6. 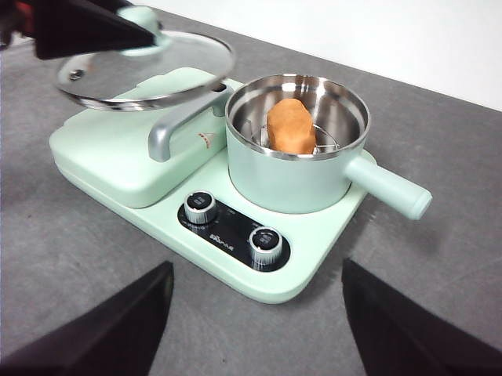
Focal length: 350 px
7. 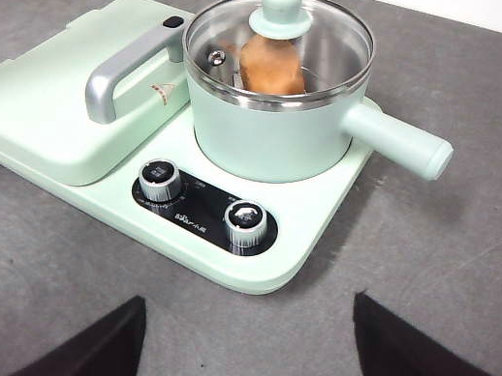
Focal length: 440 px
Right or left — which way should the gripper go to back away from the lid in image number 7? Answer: Left.
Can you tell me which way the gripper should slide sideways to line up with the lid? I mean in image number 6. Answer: Left.
